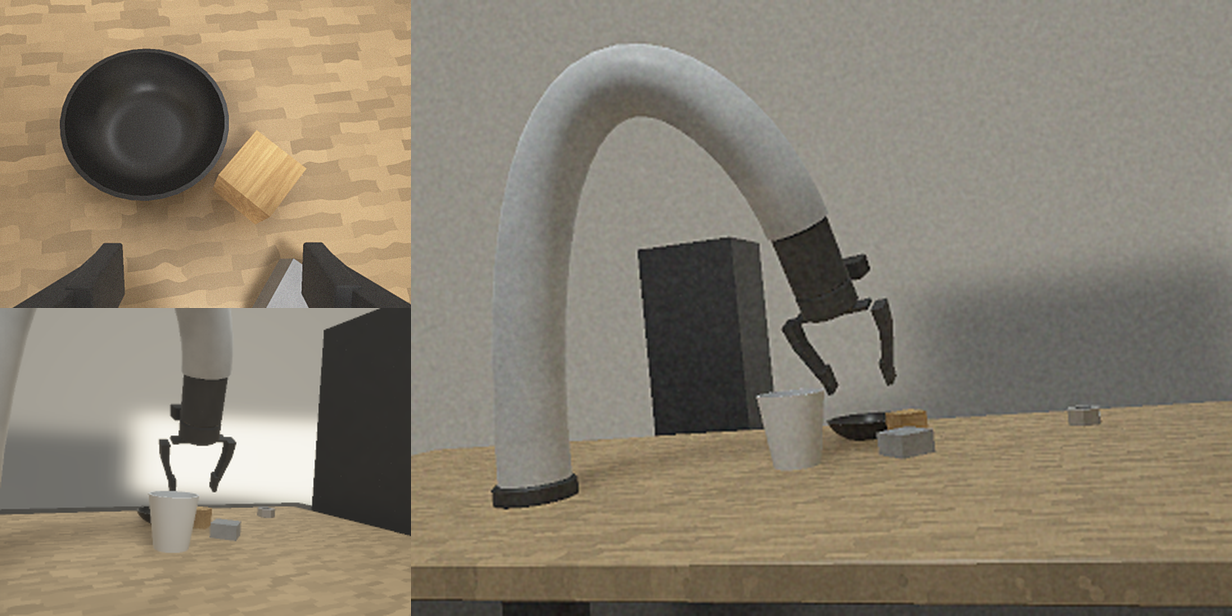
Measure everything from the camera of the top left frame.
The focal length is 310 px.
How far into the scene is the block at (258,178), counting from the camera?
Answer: approximately 18.1 cm
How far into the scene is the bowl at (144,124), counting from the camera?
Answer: approximately 22.4 cm
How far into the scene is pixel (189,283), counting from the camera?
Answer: approximately 19.5 cm
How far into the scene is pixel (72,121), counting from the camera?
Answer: approximately 20.2 cm
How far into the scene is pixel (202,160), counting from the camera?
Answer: approximately 20.6 cm
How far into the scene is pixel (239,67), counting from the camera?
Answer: approximately 25.1 cm
